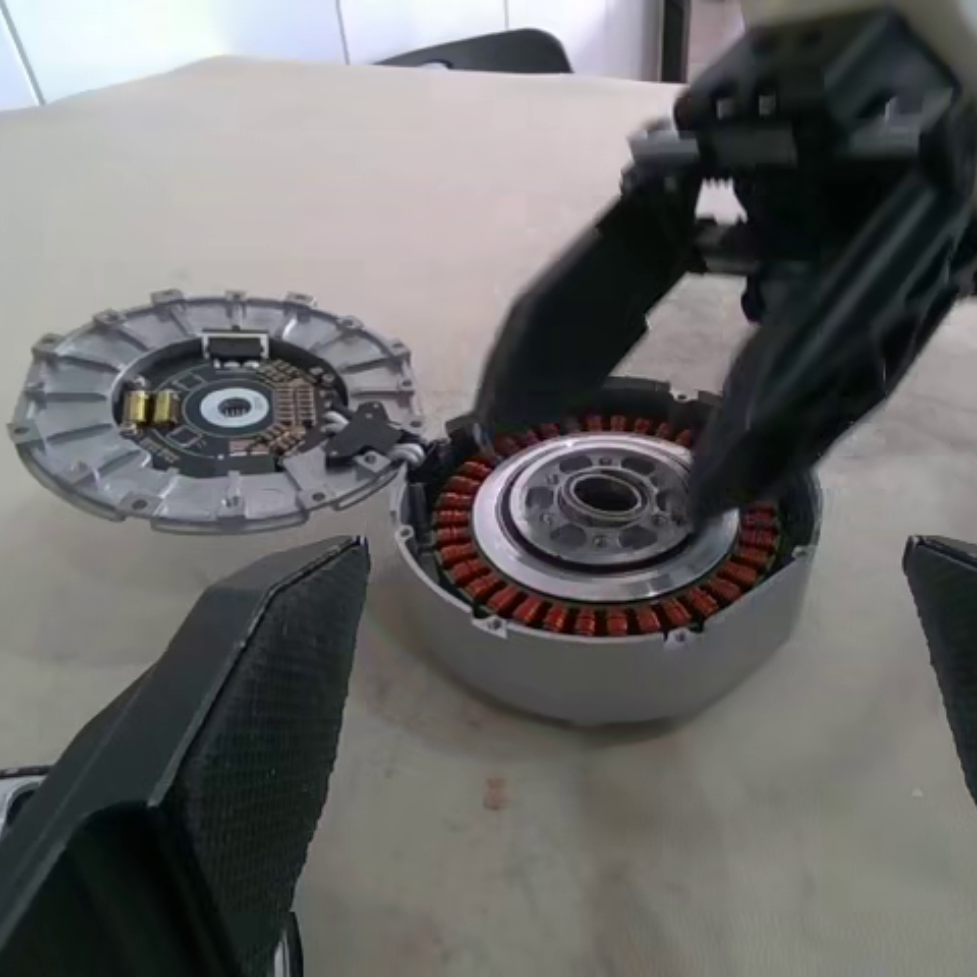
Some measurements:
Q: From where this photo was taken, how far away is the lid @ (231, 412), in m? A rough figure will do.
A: about 0.18 m
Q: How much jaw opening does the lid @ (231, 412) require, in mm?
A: about 86 mm
